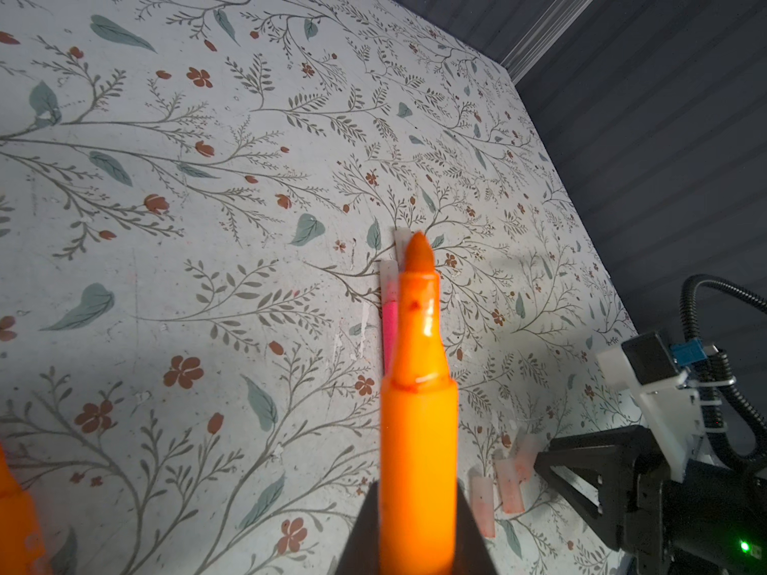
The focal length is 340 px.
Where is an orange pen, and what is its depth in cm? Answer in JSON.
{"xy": [420, 392], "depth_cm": 6.0}
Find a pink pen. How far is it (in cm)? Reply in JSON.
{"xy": [386, 267], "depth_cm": 27.7}
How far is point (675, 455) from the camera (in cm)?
23.1
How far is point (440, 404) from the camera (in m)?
0.062
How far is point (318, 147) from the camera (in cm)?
29.1
